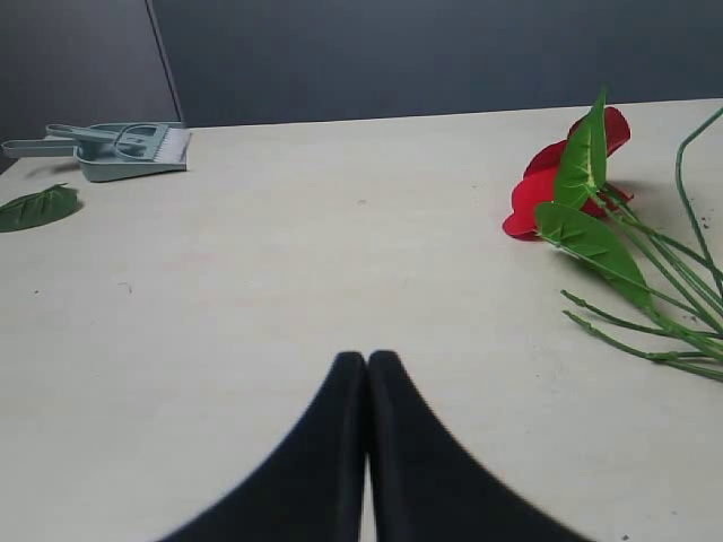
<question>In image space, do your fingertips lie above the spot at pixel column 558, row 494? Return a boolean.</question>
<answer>true</answer>
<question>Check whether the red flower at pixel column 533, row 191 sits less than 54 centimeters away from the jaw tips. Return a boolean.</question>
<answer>true</answer>
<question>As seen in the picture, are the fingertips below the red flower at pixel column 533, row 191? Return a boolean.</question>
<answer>true</answer>
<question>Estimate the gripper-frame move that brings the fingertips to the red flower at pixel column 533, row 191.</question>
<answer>right: 13.6 centimeters, down: 4.2 centimeters, forward: 32.6 centimeters</answer>
